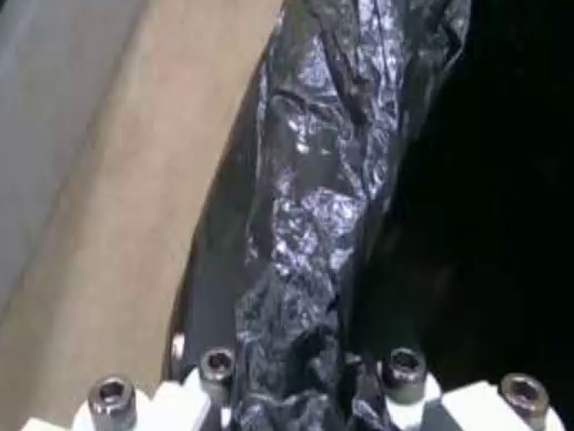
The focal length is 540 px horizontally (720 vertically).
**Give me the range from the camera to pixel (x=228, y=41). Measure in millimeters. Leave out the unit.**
753

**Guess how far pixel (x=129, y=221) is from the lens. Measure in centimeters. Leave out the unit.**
62

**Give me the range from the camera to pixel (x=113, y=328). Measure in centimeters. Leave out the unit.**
56

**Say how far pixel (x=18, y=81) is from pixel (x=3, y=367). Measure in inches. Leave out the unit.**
9

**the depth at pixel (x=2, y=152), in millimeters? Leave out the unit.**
514

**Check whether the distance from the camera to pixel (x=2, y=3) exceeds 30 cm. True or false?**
True.

